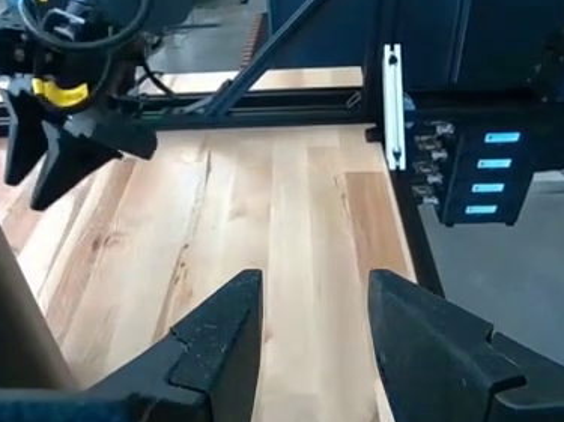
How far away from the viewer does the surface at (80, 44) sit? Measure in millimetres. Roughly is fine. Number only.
327
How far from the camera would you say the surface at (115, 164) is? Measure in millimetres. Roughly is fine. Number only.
628
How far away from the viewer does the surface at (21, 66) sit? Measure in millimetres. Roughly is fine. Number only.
319
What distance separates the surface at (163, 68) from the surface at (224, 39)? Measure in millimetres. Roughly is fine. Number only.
474
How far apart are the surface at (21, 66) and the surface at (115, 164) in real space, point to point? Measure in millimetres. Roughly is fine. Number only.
314
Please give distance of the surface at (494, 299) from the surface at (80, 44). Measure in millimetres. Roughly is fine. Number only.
1343
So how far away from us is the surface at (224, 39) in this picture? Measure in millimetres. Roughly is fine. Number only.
2983
